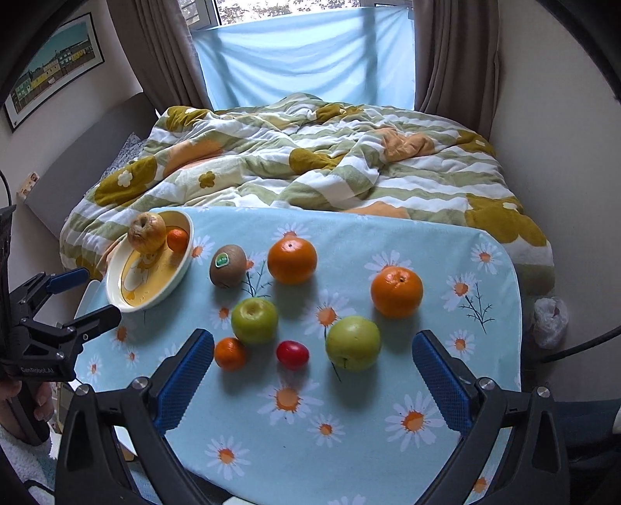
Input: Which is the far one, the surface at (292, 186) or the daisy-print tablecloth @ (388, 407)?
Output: the surface at (292, 186)
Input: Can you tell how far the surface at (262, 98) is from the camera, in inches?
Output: around 49.4 inches
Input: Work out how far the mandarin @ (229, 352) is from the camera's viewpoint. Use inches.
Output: around 8.9 inches
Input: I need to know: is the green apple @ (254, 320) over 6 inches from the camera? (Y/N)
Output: Y
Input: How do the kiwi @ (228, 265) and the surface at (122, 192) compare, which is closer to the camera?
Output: the kiwi @ (228, 265)
